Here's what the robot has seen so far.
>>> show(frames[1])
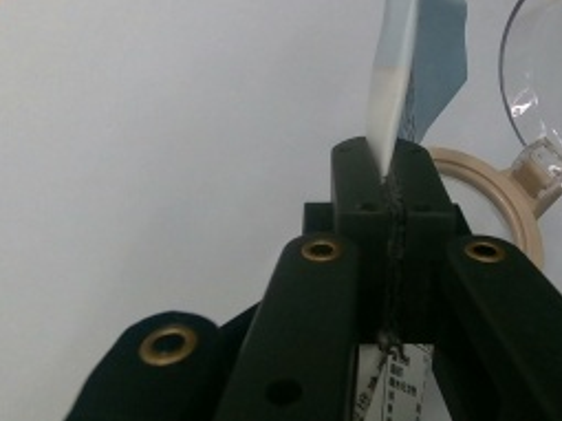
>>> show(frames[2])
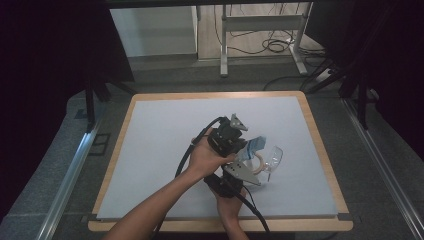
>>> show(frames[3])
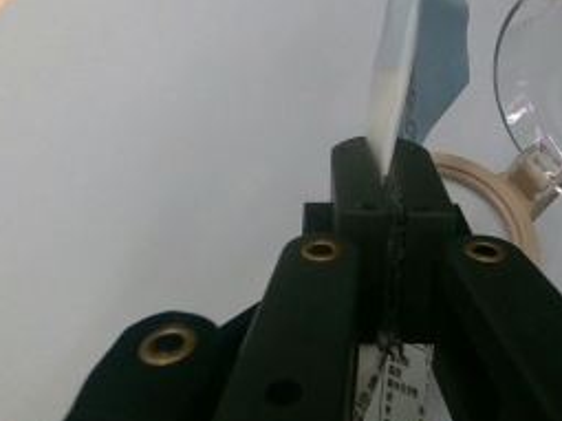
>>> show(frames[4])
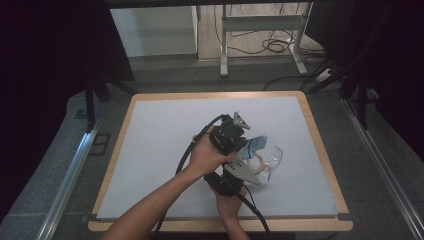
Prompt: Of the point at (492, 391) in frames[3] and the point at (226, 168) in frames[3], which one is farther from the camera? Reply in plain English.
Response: The point at (226, 168) in frames[3] is deeper.

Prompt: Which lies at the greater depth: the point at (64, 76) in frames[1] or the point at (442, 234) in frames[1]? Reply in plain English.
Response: It would be the point at (64, 76) in frames[1].

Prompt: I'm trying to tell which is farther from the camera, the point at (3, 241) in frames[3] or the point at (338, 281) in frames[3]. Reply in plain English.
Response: The point at (3, 241) in frames[3].

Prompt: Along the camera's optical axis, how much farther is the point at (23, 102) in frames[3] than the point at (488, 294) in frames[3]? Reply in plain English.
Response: Depth difference is 11.4 inches.

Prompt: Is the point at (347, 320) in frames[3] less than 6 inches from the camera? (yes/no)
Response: Yes.

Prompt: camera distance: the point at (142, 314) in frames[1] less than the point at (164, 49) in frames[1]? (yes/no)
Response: Yes.

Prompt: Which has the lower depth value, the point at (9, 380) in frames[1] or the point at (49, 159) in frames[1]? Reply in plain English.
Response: The point at (9, 380) in frames[1], I think.

